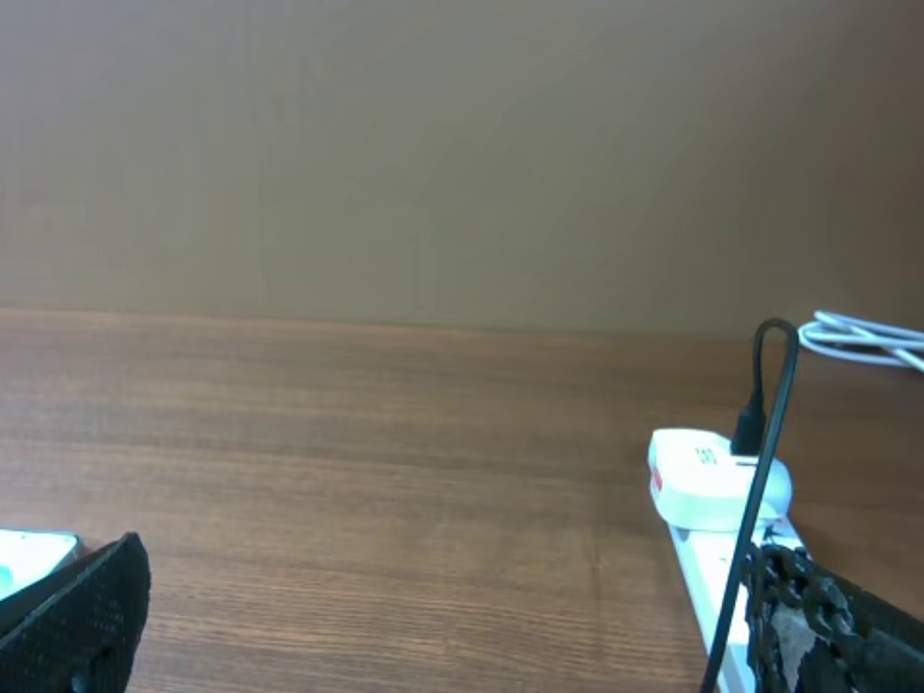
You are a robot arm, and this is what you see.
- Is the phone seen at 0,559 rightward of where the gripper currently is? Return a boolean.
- False
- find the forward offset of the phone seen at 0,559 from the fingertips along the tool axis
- 180 millimetres along the approach axis.
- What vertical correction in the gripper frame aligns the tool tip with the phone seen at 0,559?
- The gripper should go 171 millimetres down.
